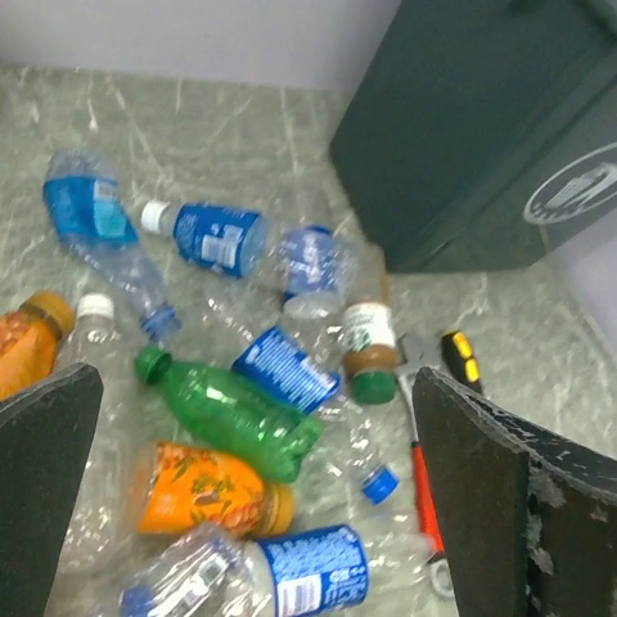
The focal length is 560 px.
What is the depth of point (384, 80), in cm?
60.5
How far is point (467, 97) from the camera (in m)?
0.50
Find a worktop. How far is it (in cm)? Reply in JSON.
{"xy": [248, 129], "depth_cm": 69.7}
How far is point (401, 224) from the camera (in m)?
0.61
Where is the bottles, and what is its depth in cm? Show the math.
Pixel: (229, 411)
Endpoints: (135, 357), (303, 457)
Size in the image = √((303 − 135)² + (457 − 357)²) = 196 px
Actual size ≈ 15.7 cm
Depth = focal length × actual size / size in the image = 560 × 15.7 / 196 = 44.9 cm
